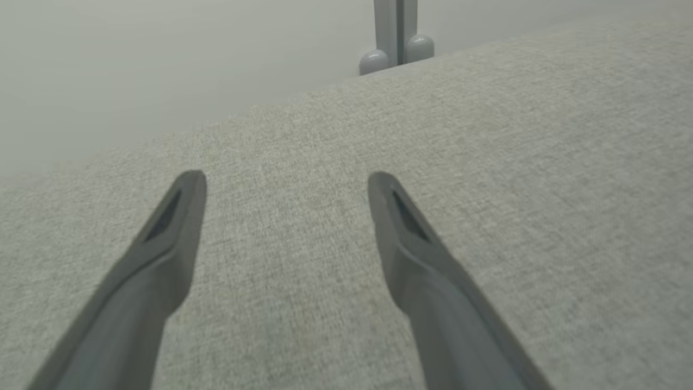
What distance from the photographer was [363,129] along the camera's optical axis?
21.0cm

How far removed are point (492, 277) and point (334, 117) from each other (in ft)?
0.406

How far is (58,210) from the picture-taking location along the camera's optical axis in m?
0.198

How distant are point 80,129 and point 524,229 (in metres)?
0.538

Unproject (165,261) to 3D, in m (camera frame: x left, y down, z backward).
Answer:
(0.032, 0.012, -0.074)

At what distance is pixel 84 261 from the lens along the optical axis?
0.545 feet

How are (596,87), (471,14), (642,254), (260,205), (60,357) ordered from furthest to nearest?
(471,14), (596,87), (260,205), (642,254), (60,357)

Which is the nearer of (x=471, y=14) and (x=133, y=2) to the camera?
(x=133, y=2)

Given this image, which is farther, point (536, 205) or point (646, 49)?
point (646, 49)

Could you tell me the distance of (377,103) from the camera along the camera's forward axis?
23.4 cm

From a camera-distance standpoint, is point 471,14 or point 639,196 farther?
point 471,14

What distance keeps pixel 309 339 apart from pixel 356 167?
81 mm

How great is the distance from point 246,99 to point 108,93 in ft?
0.559

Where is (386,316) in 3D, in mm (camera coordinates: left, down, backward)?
(-11, 35, -130)

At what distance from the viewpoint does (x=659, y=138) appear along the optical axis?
172 millimetres

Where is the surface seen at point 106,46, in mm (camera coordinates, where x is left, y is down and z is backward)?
(277, -171, -444)

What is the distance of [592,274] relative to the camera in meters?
0.131

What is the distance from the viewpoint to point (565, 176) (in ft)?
0.534

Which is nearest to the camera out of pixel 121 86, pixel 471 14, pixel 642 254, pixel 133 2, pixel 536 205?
pixel 642 254

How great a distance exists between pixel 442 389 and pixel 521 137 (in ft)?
0.460

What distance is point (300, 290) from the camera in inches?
5.55

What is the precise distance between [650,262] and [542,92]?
10.5 centimetres

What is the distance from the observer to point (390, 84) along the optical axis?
9.95 inches
